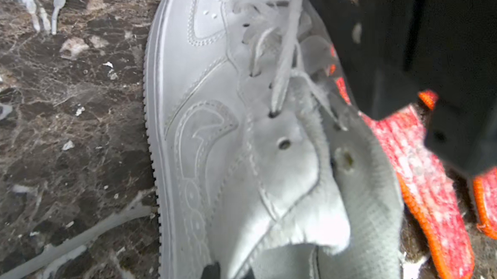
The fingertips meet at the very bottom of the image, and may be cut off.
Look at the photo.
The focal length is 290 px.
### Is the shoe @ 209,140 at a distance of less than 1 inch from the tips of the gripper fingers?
no

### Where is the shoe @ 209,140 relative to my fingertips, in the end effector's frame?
0.2 inches to the left, 1.0 inches up and 1.6 inches forward

